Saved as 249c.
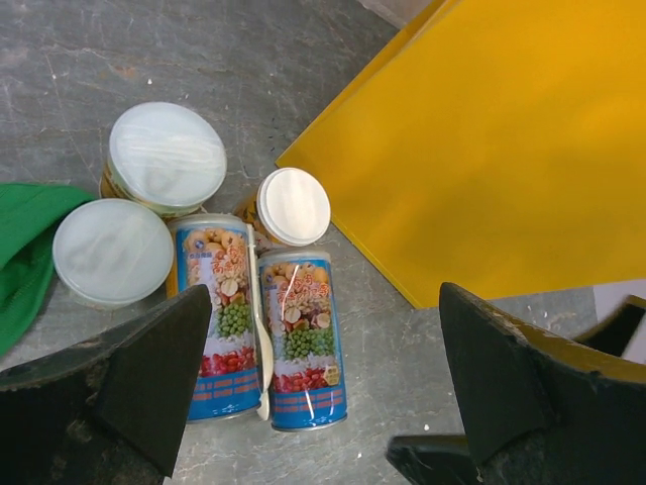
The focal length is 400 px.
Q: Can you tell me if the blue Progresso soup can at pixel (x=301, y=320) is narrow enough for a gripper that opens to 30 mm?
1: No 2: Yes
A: 1
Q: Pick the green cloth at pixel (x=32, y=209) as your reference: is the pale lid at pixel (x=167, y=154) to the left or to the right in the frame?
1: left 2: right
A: 2
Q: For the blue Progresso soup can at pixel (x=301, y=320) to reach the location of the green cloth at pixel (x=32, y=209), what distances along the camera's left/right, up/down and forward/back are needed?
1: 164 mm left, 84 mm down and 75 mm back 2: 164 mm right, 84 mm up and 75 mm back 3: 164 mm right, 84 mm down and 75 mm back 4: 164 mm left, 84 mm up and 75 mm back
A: 4
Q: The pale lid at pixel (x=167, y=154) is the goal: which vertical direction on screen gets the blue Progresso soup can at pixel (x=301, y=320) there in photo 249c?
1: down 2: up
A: 2
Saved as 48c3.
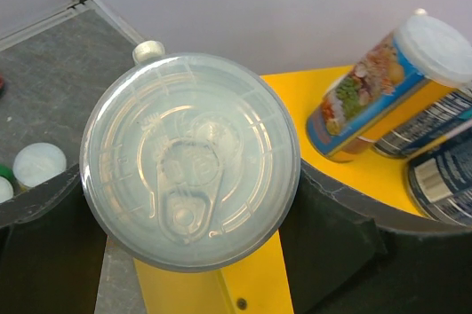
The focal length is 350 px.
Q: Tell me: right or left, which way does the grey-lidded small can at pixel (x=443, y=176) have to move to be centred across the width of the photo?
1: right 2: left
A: 2
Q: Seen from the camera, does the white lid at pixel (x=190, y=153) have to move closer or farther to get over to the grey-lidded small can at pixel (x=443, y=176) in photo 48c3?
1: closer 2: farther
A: 2
